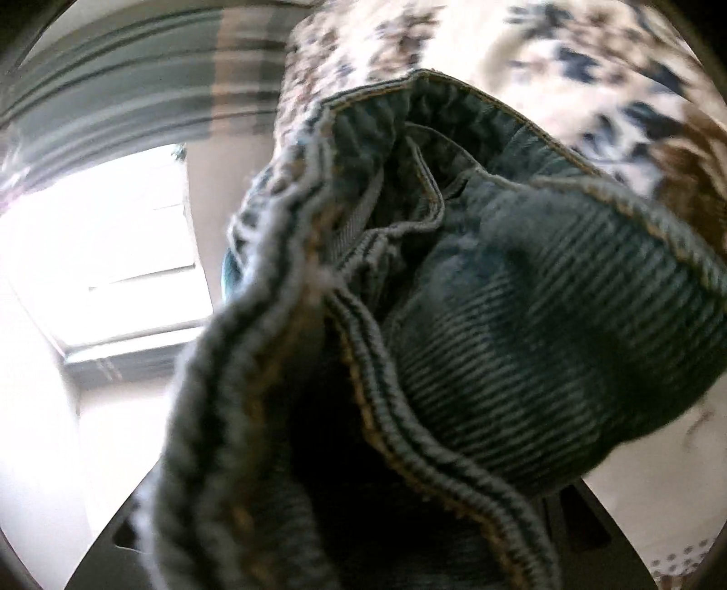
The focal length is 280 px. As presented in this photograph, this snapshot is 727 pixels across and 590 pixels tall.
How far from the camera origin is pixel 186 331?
7.439 ft

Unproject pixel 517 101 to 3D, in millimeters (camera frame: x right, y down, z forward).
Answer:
(126, -164, 152)

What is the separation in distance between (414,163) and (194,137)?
1403mm

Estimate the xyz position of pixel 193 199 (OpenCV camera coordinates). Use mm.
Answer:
(-914, -583, 1247)

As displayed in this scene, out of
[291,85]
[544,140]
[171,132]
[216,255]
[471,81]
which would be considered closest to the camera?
[544,140]

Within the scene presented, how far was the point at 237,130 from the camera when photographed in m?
1.063

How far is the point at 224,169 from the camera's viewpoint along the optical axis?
3.928 feet

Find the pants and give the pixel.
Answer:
[454, 341]

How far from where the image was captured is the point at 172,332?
223.7cm

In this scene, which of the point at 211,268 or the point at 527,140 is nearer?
the point at 527,140

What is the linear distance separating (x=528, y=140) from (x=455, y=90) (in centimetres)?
4.9

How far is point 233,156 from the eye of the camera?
116.1cm

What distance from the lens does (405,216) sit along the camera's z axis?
0.119 m

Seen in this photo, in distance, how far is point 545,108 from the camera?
0.134m

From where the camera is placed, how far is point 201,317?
7.202 feet

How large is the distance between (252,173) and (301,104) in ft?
2.799

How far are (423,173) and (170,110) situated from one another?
1421 millimetres
